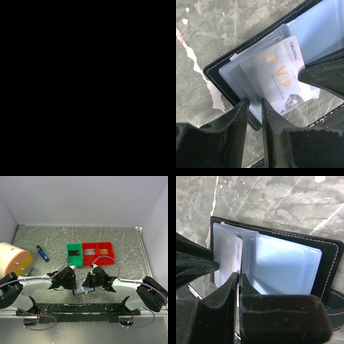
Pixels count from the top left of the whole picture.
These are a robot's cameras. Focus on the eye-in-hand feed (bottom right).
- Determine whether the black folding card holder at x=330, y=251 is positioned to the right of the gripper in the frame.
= yes
